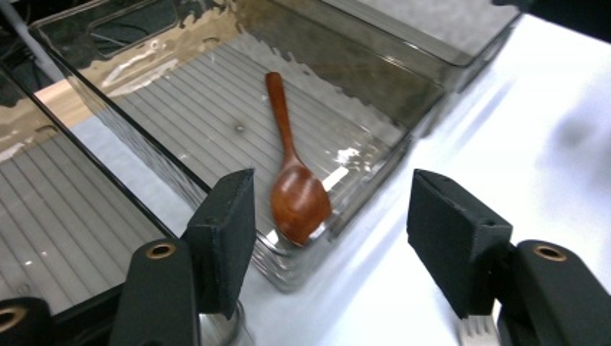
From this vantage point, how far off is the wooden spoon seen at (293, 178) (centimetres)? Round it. 23
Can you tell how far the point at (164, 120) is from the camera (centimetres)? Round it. 28
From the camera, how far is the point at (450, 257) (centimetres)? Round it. 8
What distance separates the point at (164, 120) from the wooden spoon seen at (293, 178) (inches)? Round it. 5
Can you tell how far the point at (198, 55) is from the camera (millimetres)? 328
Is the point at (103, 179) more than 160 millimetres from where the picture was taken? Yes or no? Yes
